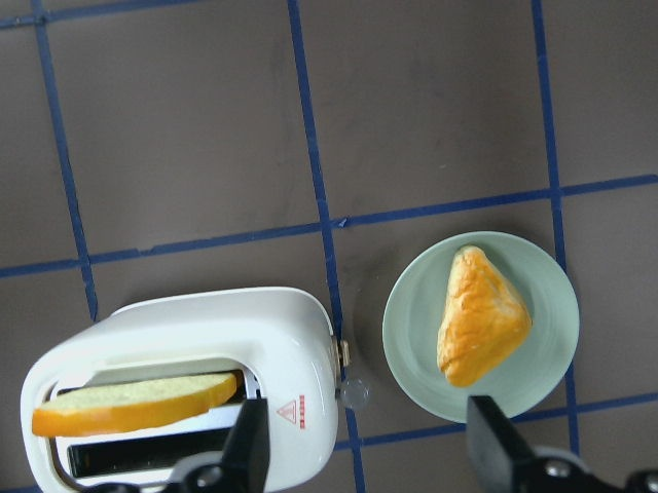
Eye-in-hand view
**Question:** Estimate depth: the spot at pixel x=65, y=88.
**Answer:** The spot at pixel x=65, y=88 sits about 459 mm away.

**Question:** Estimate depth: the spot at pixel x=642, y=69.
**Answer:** The spot at pixel x=642, y=69 sits about 476 mm away.

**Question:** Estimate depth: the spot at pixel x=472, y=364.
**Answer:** The spot at pixel x=472, y=364 sits about 465 mm away.

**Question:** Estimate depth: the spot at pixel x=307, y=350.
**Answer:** The spot at pixel x=307, y=350 sits about 343 mm away.

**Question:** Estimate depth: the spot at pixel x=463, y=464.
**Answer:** The spot at pixel x=463, y=464 sits about 110 mm away.

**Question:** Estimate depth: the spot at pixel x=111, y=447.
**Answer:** The spot at pixel x=111, y=447 sits about 355 mm away.

